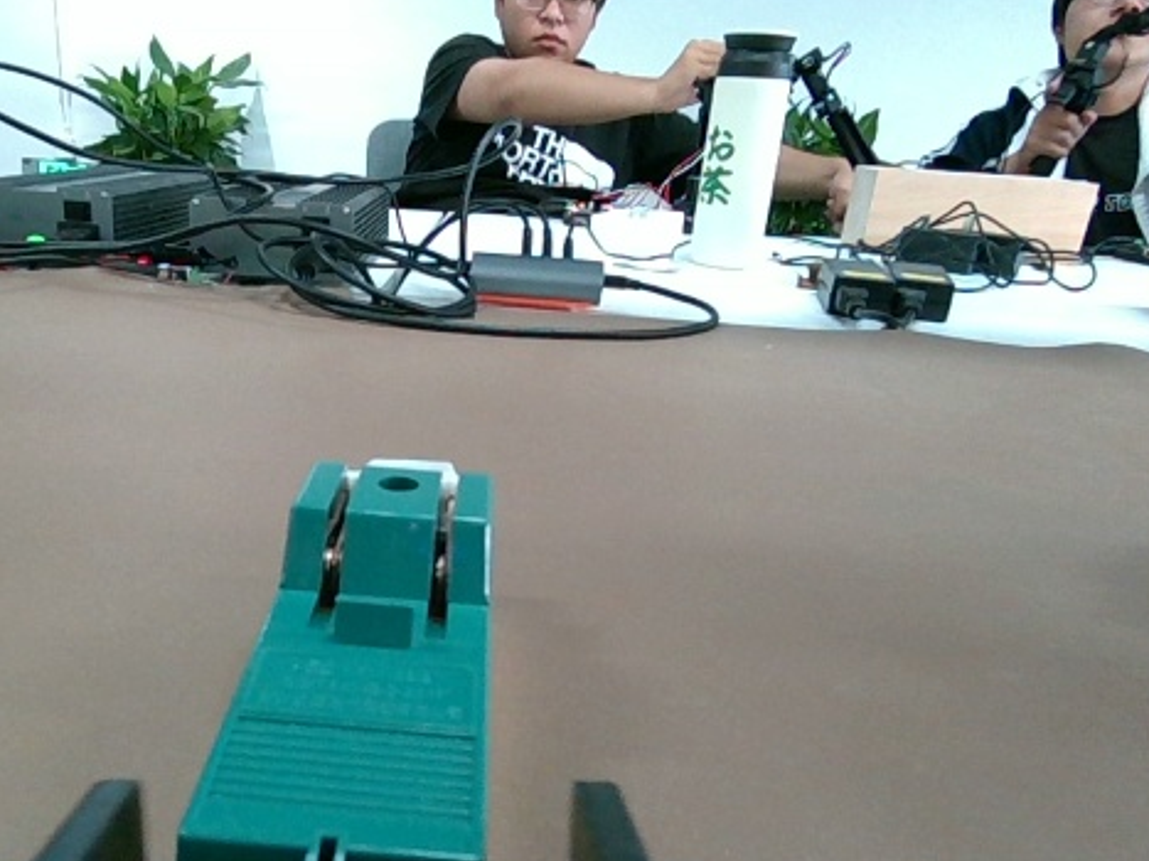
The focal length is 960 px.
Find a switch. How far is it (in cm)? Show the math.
Position in the image: (355, 751)
Edge pixels: (223, 724), (489, 736)
Size in the image = sqrt((489 - 223)^2 + (736 - 724)^2) = 266 px
Actual size ≈ 4.3 cm
Depth = focal length * actual size / size in the image = 960 * 4.3 / 266 = 15.5 cm
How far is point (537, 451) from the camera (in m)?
0.378
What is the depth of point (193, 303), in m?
0.592
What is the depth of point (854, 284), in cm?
72.5
